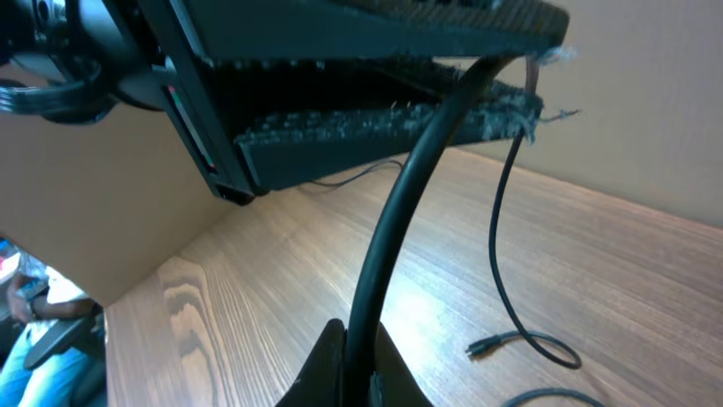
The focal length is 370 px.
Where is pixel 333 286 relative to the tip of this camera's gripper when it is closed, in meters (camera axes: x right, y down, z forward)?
(-0.040, 0.106, 0.520)

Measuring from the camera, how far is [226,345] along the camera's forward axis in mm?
616

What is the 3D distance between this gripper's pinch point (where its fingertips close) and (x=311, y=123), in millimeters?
59

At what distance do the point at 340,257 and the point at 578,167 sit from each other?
0.408m

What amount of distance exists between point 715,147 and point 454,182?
355 mm

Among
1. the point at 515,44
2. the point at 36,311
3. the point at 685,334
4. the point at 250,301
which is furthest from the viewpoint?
the point at 36,311

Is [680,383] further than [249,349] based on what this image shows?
No

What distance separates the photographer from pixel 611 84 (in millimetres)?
425

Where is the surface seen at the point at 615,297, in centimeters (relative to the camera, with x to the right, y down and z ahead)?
(30.0, 11.1, 42.3)

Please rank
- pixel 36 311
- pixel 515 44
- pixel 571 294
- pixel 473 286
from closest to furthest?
pixel 515 44, pixel 571 294, pixel 473 286, pixel 36 311

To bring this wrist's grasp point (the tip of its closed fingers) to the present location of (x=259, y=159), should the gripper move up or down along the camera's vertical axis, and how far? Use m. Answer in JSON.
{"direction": "up", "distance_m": 0.047}

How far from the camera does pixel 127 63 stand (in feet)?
0.357

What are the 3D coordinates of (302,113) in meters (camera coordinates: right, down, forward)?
(-0.017, -0.027, 0.110)

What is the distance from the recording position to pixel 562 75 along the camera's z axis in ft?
1.530

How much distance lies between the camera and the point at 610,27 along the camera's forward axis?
15.17 inches

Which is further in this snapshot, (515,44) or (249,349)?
(249,349)

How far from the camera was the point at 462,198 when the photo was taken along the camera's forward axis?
0.641 metres

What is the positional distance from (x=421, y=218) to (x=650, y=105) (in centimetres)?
34.9

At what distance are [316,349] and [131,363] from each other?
0.784 m

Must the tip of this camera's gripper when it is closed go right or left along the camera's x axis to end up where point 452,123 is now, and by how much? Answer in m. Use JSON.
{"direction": "right", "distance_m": 0.022}

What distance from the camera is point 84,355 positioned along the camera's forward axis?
1.086 m

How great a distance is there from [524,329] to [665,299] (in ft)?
0.500

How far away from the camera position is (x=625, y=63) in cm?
39.8

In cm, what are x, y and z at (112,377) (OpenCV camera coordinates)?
(-45.7, 32.4, 67.5)

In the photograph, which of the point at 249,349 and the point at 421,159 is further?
the point at 249,349

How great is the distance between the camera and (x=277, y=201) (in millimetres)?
881

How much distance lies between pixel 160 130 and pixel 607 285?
0.860 meters
